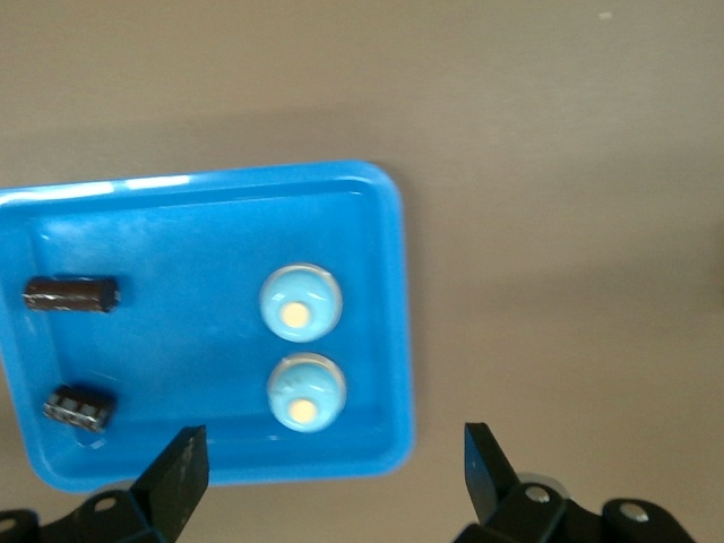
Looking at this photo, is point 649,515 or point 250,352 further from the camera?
point 250,352

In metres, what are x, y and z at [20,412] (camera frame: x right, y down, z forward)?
(-0.283, 0.115, 0.357)

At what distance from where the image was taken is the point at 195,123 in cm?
34.6

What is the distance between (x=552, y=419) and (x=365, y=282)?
215 mm

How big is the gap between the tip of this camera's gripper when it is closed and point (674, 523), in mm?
105

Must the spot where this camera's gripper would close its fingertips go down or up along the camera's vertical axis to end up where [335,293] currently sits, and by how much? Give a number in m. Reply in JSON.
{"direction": "up", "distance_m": 0.044}

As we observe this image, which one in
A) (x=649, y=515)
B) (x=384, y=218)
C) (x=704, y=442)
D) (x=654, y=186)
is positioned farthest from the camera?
(x=704, y=442)

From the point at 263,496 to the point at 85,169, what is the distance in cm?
33.4

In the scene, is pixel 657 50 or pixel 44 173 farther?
pixel 44 173

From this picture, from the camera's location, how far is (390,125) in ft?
1.13

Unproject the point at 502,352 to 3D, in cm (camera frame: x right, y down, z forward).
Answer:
(12.2, 7.0, 38.5)

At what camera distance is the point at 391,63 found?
0.34 metres

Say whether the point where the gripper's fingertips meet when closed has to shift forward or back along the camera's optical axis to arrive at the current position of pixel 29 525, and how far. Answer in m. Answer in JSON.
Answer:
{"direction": "back", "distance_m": 0.067}

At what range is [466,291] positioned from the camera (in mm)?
373

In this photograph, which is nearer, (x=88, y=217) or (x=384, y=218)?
(x=384, y=218)

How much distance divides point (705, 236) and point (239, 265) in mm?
390

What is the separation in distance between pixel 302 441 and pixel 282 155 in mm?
250

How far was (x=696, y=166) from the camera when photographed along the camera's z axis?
1.147ft

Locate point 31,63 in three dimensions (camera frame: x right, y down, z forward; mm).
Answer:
(-259, -163, 337)

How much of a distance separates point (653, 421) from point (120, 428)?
1.605 ft

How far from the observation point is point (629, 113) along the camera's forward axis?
0.34m

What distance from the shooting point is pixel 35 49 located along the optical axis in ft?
1.10

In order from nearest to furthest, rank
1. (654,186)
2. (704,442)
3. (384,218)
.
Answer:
(384,218) → (654,186) → (704,442)

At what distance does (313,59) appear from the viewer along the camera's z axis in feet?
1.10

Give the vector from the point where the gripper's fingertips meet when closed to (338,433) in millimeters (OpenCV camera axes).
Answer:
(-12, 85, 231)

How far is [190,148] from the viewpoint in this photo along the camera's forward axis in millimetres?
350

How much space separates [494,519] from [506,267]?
29.5 cm
